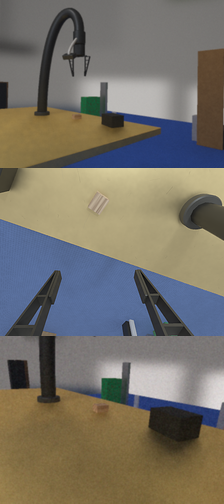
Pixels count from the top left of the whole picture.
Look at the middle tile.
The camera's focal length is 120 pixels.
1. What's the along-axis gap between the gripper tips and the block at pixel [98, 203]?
about 21.2 cm
